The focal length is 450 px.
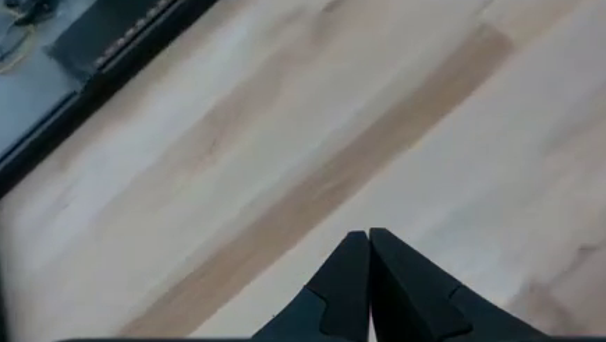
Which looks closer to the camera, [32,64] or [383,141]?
[383,141]

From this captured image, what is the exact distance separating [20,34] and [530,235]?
10.812 feet

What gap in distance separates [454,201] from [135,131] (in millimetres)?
258

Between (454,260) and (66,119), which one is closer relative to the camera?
(454,260)

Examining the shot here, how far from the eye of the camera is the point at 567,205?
0.203 m

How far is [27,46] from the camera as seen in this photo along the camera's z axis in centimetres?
267.5

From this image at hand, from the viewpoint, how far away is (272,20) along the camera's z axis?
1.146 ft

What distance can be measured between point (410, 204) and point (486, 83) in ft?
0.266

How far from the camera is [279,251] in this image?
26.2cm

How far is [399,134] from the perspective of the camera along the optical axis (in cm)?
25.8

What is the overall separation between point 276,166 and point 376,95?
77mm

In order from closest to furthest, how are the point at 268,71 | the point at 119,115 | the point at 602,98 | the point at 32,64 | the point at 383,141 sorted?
the point at 602,98
the point at 383,141
the point at 268,71
the point at 119,115
the point at 32,64

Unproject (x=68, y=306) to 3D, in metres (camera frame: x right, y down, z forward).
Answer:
(-0.163, 0.094, 0.320)

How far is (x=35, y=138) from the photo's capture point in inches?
15.86

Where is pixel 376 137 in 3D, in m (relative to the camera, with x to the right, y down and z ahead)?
(0.044, -0.020, 0.264)

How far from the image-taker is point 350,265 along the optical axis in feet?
0.272

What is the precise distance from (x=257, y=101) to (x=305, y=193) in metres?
0.087

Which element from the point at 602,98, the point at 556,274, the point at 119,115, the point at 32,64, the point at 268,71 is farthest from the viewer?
the point at 32,64

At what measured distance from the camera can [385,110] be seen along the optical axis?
0.881ft

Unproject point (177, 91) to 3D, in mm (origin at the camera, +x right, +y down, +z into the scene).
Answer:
(-100, -64, 365)

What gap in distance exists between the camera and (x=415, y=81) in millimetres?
267

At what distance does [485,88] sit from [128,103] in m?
0.287

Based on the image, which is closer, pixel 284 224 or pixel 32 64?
pixel 284 224
